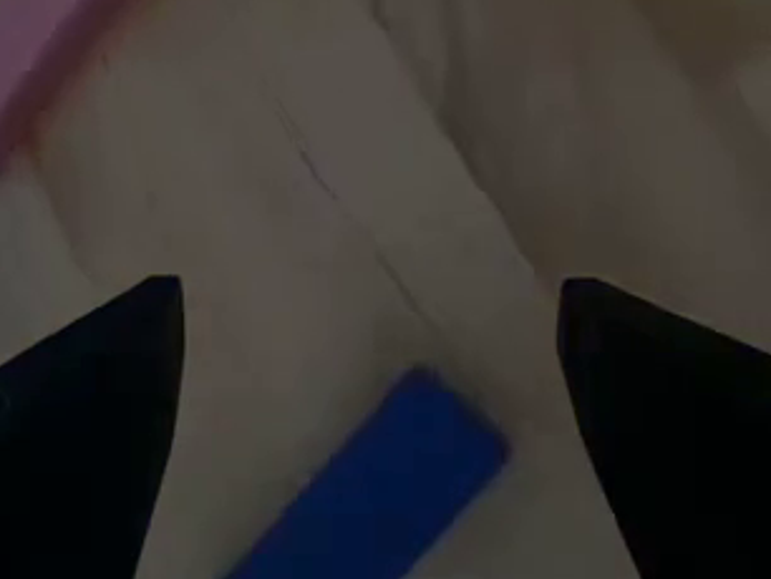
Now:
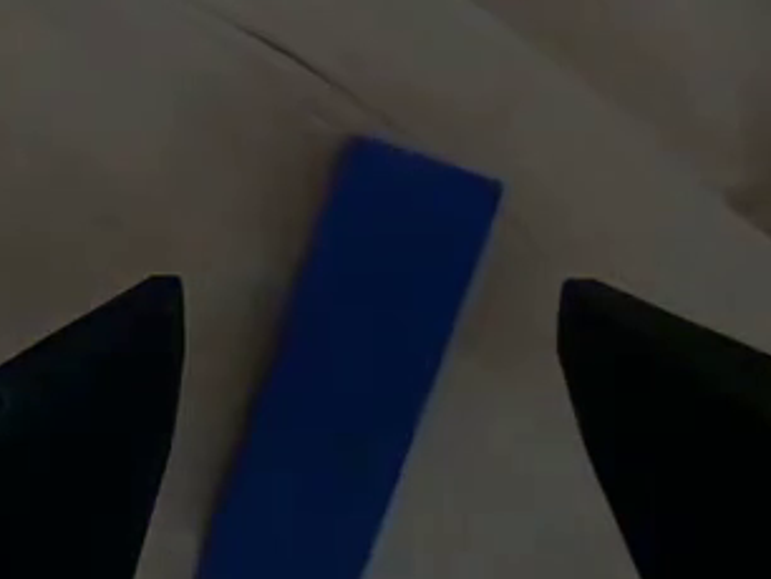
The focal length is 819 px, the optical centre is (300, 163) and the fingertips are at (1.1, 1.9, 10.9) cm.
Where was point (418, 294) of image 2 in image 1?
[405, 499]
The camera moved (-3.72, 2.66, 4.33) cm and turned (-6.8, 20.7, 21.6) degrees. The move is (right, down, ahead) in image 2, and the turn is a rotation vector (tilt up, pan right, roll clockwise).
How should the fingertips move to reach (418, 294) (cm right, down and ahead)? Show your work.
Same point in image 1: (405, 499)
Lens distortion: small
Corrected for the turn = (405, 499) rotated by (6.8, -20.7, -21.6) degrees = (209, 385)
Parallax in x = 209 - 418 = -209 px
Pixels from centre = 209 - 300 = -91 px
Depth = (focal length * move right - pixels from centre * move ahead) / parallax = (819 * (-3.72) - (-91) * 4.33) / (-209) = (-3046.68 - (-394.03)) / (-209) = -2652.65 / (-209) = 12.7 cm
Right of the camera = (x - centre x) * depth / focal length = (418 - 300) * 12.7 / 819 = 1.8 cm
Down from the camera = (y - centre y) * depth / focal length = (294 - 163) * 12.7 / 819 = 2.0 cm
Offset = (right, down, depth) - fingertips = (1.8, 2.0, 12.7) - (1.1, 1.9, 10.9) = (0.7, 0.1, 1.8) cm
Is that point where the fingertips would close? no
